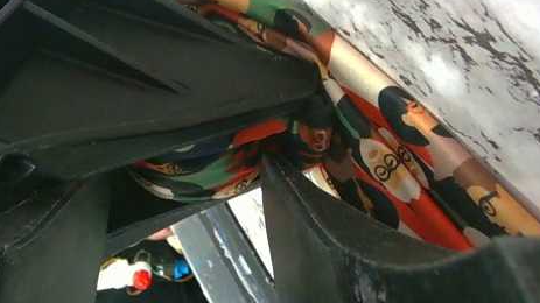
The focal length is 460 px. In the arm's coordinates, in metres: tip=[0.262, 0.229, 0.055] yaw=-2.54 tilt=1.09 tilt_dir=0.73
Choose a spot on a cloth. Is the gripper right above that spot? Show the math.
Cloth: pixel (370, 145)
Going straight down, the gripper lands at: (185, 160)
Gap right in the image ≈ 0.033 m
Gap up in the image ≈ 0.030 m
Image right, in the arm's axes = (cos(yaw), sin(yaw)) = (cos(-2.54), sin(-2.54)) = (-0.824, -0.566)
Image up, in the arm's axes = (-sin(yaw), cos(yaw)) = (0.566, -0.824)
Move = gap right · image right + gap up · image up = 0.033 · (-0.824, -0.566) + 0.030 · (0.566, -0.824) = (-0.010, -0.043) m
Goal = tip + move = (0.262, 0.229) + (-0.010, -0.043) = (0.252, 0.186) m
Length of the move = √((-0.010)² + (-0.043)²) = 0.044 m
Lined up (within 0.02 m)? 0.044 ≥ 0.02, so no
